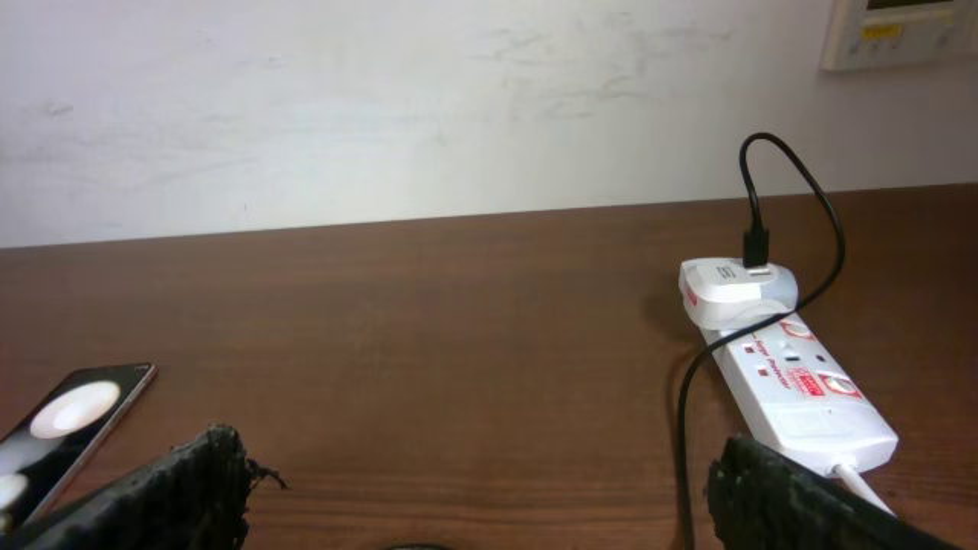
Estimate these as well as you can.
Tell me the gap between the fingertips and the phone near (49,445). (in mm)
=> 391 millimeters
